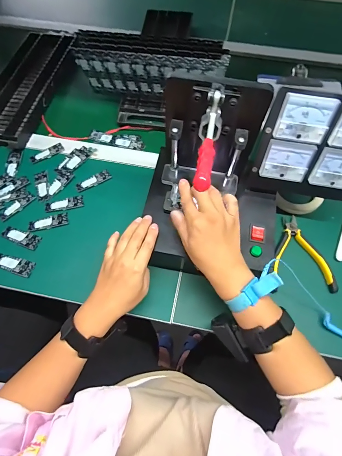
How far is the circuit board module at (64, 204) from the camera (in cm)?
52.1
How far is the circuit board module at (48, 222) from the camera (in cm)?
50.3
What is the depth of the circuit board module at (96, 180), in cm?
54.7
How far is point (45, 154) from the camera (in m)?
0.58
